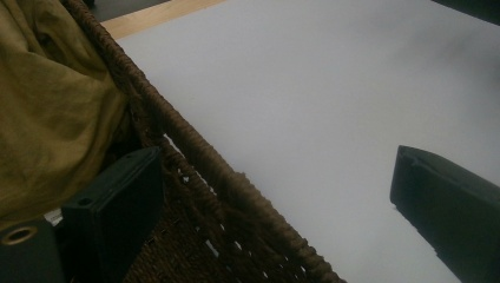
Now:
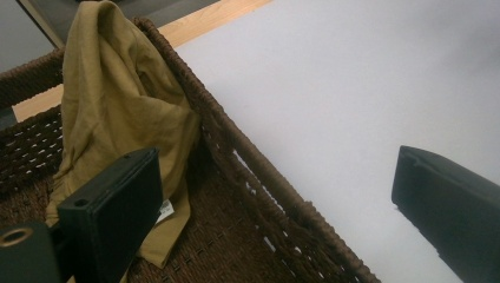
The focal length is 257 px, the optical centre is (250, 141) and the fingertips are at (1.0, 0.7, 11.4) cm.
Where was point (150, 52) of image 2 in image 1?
[54, 9]
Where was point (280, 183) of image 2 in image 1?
[213, 161]
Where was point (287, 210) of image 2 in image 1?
[219, 192]
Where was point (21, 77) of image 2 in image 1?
out of view
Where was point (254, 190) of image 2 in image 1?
[186, 177]
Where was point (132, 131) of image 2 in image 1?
[22, 102]
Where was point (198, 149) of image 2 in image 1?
[129, 139]
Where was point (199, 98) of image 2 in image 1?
[123, 71]
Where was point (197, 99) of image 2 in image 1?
[121, 74]
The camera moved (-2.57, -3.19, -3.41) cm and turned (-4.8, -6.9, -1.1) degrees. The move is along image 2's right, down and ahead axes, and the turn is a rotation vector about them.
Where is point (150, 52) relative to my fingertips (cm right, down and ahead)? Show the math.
Match in image 1: (54, 9)
Lens distortion: small
Without the rotation = (54, 9) rotated by (4.8, 6.9, 1.1) degrees = (94, -11)
Disparity in y = -11 − 52 = -63 px
Pixels from centre = -11 − 141 = -152 px
Depth = (focal length × move down − pixels from centre × move ahead) ÷ disparity = (257 × (-3.19) − (-152) × (-3.41)) ÷ (-63) = (-819.83 − 518.32) ÷ (-63) = -1338.15 ÷ (-63) = 21.2 cm
Right of the camera ≈ -8.4 cm
Down from the camera ≈ -7.5 cm
Offset = (right, down, depth) − fingertips = (-8.4, -7.5, 21.2) − (1.0, 0.7, 11.4) = (-9.4, -8.2, 9.8) cm
Would closing now pinch that exact spot? no
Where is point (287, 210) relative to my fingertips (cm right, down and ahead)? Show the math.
Match in image 1: (219, 192)
Lens distortion: small
Without the rotation = (219, 192) rotated by (4.8, 6.9, 1.1) degrees = (250, 169)
Disparity in y = 169 − 210 = -41 px
Pixels from centre = 169 − 141 = 28 px
Depth = (focal length × move down − pixels from centre × move ahead) ÷ disparity = (257 × (-3.19) − 28 × (-3.41)) ÷ (-41) = (-819.83 − (-95.48)) ÷ (-41) = -724.35 ÷ (-41) = 17.7 cm
Right of the camera = (x − centre x) × depth ÷ focal length = (287 − 250) × 17.7 ÷ 257 = 2.5 cm
Down from the camera = (y − centre y) × depth ÷ focal length = (210 − 141) × 17.7 ÷ 257 = 4.8 cm
Offset = (right, down, depth) − fingertips = (2.5, 4.8, 17.7) − (1.0, 0.7, 11.4) = (1.5, 4.1, 6.3) cm
Would closing now pinch that exact spot? no
